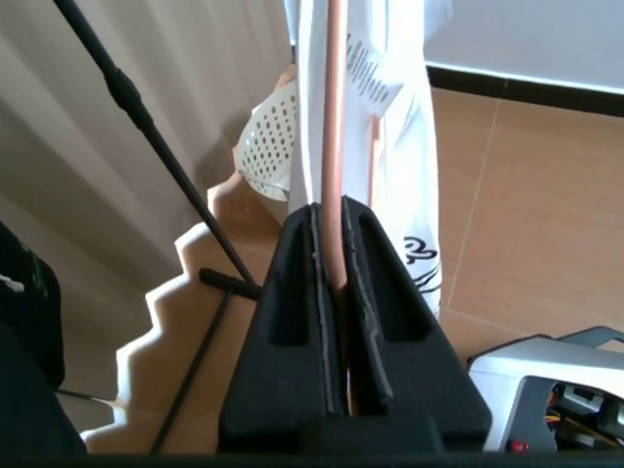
(1) Say the depth of pixel (462, 316). Round it.
Solution: 45 inches.
(2) Say the depth of pixel (30, 204). Round it.
Solution: 33 inches.
(3) Say the depth of pixel (583, 404). Round it.
Solution: 34 inches.
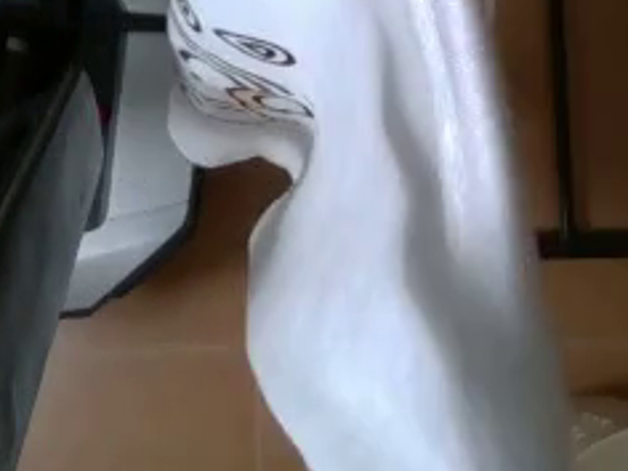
(4) Say the depth of pixel (147, 302). Round it.
Solution: 48 inches.
(5) Say the depth of pixel (118, 427). Round it.
Solution: 48 inches.
(6) Say the depth of pixel (568, 286). Round it.
Solution: 47 inches.
